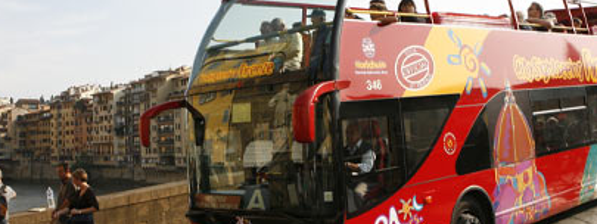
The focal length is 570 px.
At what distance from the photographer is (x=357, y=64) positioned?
17.6 ft

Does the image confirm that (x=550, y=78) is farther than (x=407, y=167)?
Yes

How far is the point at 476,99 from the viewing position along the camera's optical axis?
22.4ft

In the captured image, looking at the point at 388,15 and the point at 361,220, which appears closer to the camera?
the point at 361,220

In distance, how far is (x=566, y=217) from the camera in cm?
920

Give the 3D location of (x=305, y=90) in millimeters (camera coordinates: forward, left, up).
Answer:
(4597, -54, 170)

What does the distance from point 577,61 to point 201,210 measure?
632 centimetres

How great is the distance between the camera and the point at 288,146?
504 centimetres

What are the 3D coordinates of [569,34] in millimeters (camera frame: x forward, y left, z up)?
(9028, -4027, 1148)

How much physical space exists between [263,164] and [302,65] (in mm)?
963

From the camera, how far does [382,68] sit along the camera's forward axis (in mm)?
5672

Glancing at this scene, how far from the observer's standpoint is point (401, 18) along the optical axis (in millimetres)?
6557

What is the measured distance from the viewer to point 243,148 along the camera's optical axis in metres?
5.34

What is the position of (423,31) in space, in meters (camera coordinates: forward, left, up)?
(6.35, -1.34, 0.86)

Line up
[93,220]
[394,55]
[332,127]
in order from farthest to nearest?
[93,220] > [394,55] > [332,127]

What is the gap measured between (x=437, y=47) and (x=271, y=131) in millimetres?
2318

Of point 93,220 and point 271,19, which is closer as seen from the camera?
point 271,19

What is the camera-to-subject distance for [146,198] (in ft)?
29.6

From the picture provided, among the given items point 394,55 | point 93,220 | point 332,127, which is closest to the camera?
point 332,127

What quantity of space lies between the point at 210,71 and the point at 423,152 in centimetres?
234

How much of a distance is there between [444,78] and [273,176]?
2.40m

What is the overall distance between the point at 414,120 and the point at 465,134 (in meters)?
0.98

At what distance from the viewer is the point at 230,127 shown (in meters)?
5.49
